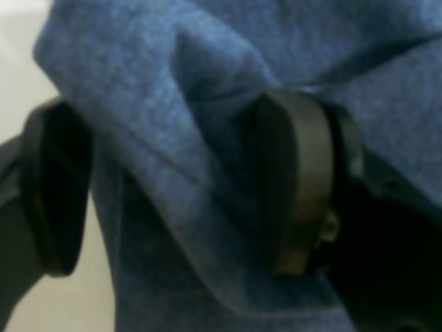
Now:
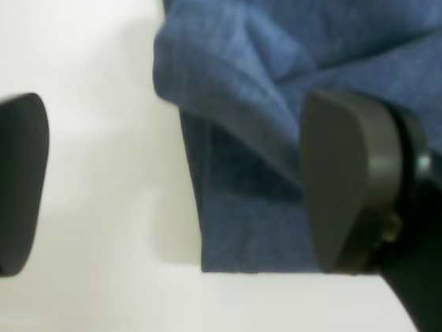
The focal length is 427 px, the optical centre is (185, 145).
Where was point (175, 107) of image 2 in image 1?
hidden
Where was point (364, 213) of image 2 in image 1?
on the gripper
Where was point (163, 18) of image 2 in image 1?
out of view
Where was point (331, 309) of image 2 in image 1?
out of view
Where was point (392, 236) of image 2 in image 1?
on the gripper
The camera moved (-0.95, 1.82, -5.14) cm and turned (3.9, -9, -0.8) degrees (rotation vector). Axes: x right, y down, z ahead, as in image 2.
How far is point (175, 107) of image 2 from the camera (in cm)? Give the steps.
Same point in image 1: hidden, so can't triangulate
Depth by eye ≈ 18.4 cm
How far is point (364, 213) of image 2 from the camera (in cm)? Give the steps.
Same point in image 1: it moves with the camera, so can't triangulate
Depth by eye ≈ 7.6 cm
